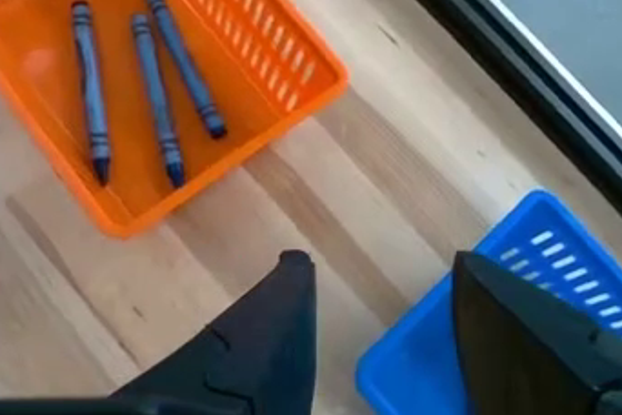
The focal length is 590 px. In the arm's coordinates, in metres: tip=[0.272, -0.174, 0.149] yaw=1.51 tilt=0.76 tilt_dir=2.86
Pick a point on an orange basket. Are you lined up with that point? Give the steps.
Orange basket: at (108, 11)
Where the gripper would land, going straight down: (286, 349)
Offset right in the image ≈ -0.094 m
Offset up in the image ≈ 0.155 m
Image right, in the arm's axes = (cos(yaw), sin(yaw)) = (cos(1.51), sin(1.51)) = (0.061, 0.998)
Image up, in the arm's axes = (-sin(yaw), cos(yaw)) = (-0.998, 0.061)
Move = offset right · image right + offset up · image up = -0.094 · (0.061, 0.998) + 0.155 · (-0.998, 0.061) = (-0.160, -0.084) m
Target = tip + move = (0.272, -0.174) + (-0.160, -0.084) = (0.112, -0.258) m
Distance to move = √((-0.160)² + (-0.084)²) = 0.181 m
Lined up (within 0.02 m)? 0.181 ≥ 0.02, so no
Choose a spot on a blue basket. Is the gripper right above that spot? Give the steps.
Blue basket: at (617, 284)
Where the gripper would land, going straight down: (286, 349)
Offset right in the image ≈ 0.132 m
Offset up in the image ≈ 0.024 m
Image right, in the arm's axes = (cos(yaw), sin(yaw)) = (cos(1.51), sin(1.51)) = (0.061, 0.998)
Image up, in the arm's axes = (-sin(yaw), cos(yaw)) = (-0.998, 0.061)
Move = offset right · image right + offset up · image up = 0.132 · (0.061, 0.998) + 0.024 · (-0.998, 0.061) = (-0.016, 0.133) m
Target = tip + move = (0.272, -0.174) + (-0.016, 0.133) = (0.256, -0.041) m
Distance to move = √((-0.016)² + 0.133²) = 0.134 m
Lined up (within 0.02 m)? 0.134 ≥ 0.02, so no
